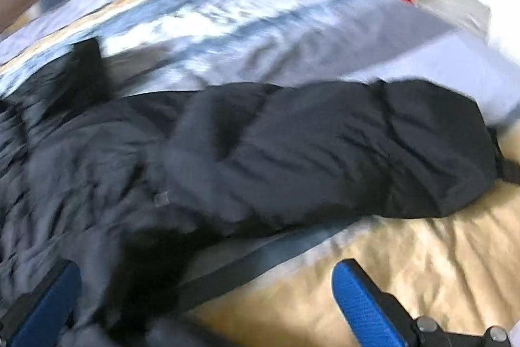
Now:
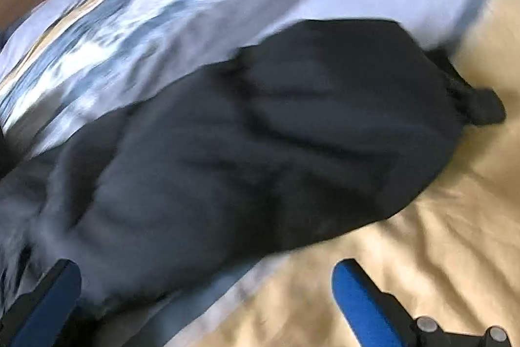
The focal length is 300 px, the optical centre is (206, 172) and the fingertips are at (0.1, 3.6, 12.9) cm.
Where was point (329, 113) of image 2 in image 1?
[430, 141]
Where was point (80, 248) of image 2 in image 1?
[228, 176]
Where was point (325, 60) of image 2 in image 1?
[433, 109]
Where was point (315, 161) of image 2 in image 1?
[415, 165]
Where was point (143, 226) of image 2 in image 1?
[306, 169]
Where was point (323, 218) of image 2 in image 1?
[408, 203]
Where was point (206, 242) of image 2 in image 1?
[348, 191]
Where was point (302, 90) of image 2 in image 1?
[419, 122]
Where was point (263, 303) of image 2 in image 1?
[348, 256]
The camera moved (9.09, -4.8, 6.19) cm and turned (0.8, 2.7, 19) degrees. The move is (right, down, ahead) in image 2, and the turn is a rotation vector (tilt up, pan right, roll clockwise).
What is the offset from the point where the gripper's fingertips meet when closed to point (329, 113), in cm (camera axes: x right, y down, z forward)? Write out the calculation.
In image 1: (430, 141)
Lens distortion: too large to triangulate
Depth ≈ 13.2 cm
Right of the camera ≈ 5.8 cm
Down from the camera ≈ -2.8 cm
From the fingertips = (right, down, depth) - fingertips = (5.8, -2.8, 13.2) - (0.1, 3.6, 12.9) = (5.7, -6.4, 0.3) cm
Between the fingers? no
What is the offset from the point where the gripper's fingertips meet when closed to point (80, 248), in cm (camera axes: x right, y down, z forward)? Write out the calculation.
In image 1: (228, 176)
Lens distortion: too large to triangulate
Depth ≈ 18.0 cm
Right of the camera ≈ -8.3 cm
Down from the camera ≈ 5.0 cm
From the fingertips = (right, down, depth) - fingertips = (-8.3, 5.0, 18.0) - (0.1, 3.6, 12.9) = (-8.4, 1.4, 5.1) cm
Between the fingers? no
